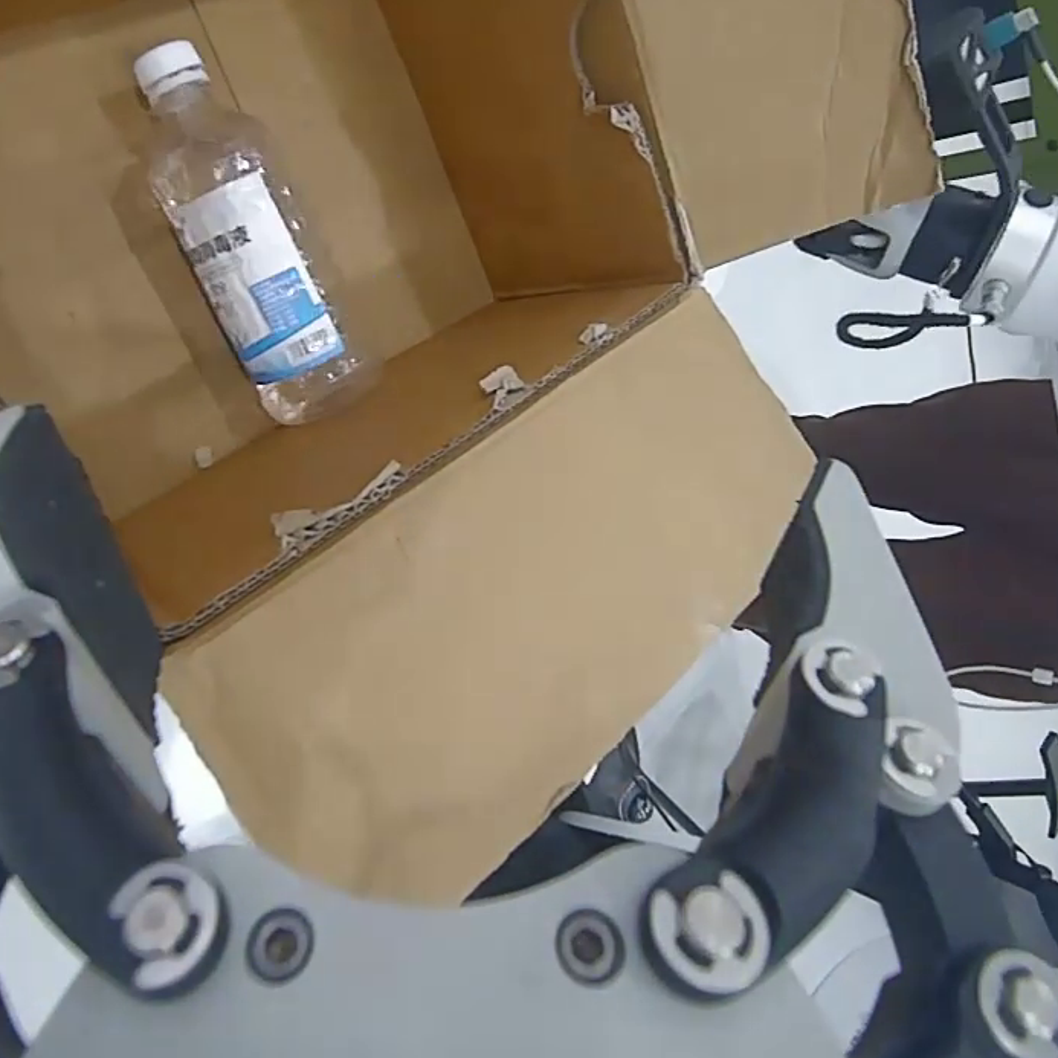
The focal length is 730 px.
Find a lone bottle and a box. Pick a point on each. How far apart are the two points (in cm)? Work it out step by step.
Lone bottle: pixel (240, 275), depth ≈ 34.1 cm
Box: pixel (441, 0), depth ≈ 38.3 cm
Gap across the image ≈ 18.2 cm
Depth gap = 38.3 − 34.1 = 4.2 cm
Straight-line distance = √(gap across the image² + depth gap²) = √(18.2² + 4.2²) = 18.7 cm
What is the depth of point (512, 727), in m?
0.252
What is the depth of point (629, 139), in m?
0.332
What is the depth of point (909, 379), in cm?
208.5
